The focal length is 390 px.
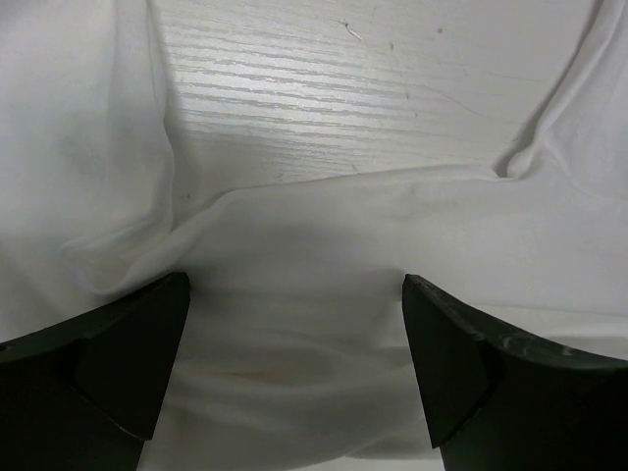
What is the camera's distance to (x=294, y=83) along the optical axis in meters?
0.141

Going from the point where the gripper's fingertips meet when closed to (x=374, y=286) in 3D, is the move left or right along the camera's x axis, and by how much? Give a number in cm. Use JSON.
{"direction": "right", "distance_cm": 3.4}

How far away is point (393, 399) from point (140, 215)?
13.3 centimetres

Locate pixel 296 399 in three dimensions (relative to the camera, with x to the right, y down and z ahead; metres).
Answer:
(-0.004, 0.068, 0.164)

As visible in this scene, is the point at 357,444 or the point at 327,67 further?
the point at 357,444

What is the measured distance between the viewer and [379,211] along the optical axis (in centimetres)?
15.4

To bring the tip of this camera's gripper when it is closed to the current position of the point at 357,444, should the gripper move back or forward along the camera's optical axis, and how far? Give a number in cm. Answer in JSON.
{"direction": "forward", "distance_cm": 2.8}

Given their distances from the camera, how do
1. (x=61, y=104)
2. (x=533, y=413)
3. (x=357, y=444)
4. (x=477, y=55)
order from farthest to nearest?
(x=357, y=444), (x=477, y=55), (x=61, y=104), (x=533, y=413)

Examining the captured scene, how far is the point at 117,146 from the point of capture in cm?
13.2

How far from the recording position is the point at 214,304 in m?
0.152

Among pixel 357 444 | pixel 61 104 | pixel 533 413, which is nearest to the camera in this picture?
pixel 533 413

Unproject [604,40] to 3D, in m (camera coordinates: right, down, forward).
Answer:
(0.122, -0.081, 0.156)

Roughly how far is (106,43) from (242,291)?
98 mm

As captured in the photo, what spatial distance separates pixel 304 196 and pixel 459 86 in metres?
0.075

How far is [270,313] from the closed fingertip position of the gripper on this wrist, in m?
0.017

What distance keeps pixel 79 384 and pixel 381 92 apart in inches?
5.24

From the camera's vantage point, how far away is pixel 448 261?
0.168 m

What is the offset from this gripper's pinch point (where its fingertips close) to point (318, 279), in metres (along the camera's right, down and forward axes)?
(0.010, -0.001, 0.005)

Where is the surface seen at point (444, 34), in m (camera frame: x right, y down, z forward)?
(0.053, -0.078, 0.145)

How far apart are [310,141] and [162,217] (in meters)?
0.061

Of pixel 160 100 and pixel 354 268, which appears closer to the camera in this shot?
pixel 160 100

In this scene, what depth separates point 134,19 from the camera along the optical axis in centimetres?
12.6

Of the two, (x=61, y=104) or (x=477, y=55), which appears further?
(x=477, y=55)

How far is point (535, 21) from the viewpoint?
0.492 ft

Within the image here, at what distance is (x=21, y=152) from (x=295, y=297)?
0.109m

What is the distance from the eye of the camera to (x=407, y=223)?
15.8cm

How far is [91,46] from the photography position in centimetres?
12.5
